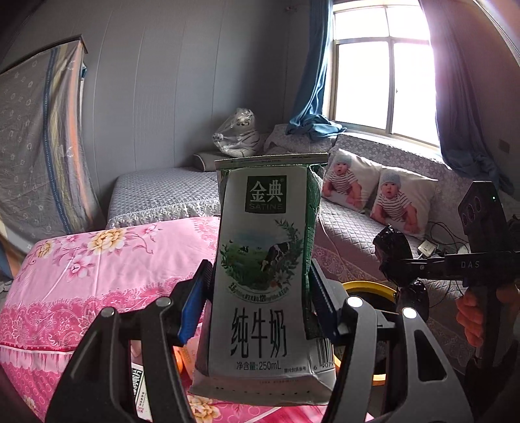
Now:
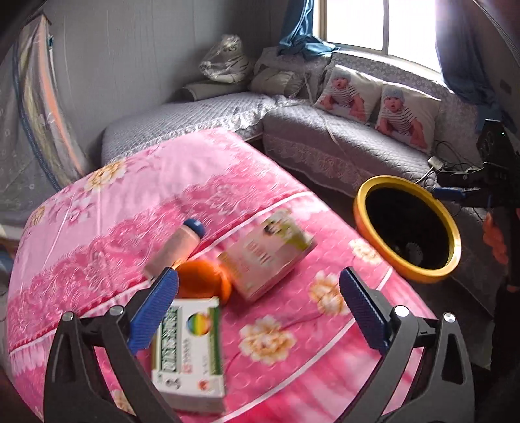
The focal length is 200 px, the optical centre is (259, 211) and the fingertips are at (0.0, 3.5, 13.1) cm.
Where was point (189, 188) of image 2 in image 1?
[171, 279]
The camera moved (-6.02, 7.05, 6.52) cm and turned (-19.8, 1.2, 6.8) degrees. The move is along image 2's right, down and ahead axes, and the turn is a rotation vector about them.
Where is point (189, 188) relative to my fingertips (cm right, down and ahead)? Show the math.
Match in image 1: (171, 279)
Lens distortion: too large to triangulate
Depth ≈ 33.0 cm
Right of the camera ≈ -12.2 cm
Down from the camera ≈ -4.0 cm
Offset = (right, down, depth) - fingertips = (-12.2, -4.0, 33.0) - (0.0, 3.5, 13.1) = (-12.2, -7.5, 19.9) cm
Between the fingers? no
